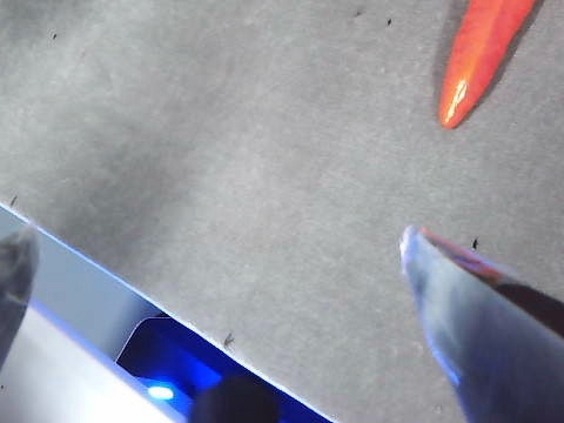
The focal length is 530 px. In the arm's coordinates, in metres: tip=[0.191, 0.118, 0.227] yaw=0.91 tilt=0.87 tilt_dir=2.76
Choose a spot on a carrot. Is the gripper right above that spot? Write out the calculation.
Carrot: at (498, 5)
Spot straight below the gripper: (331, 335)
Offset right in the image ≈ 0.121 m
Offset up in the image ≈ 0.185 m
Image right, in the arm's axes = (cos(yaw), sin(yaw)) = (cos(0.91), sin(0.91)) = (0.614, 0.790)
Image up, in the arm's axes = (-sin(yaw), cos(yaw)) = (-0.790, 0.614)
Move = offset right × image right + offset up × image up = 0.121 × (0.614, 0.790) + 0.185 × (-0.790, 0.614) = (-0.072, 0.209) m
New position = tip + move = (0.191, 0.118) + (-0.072, 0.209) = (0.119, 0.327) m
Length of the move = √((-0.072)² + 0.209²) = 0.221 m
Lined up (within 0.02 m)? 0.221 ≥ 0.02, so no
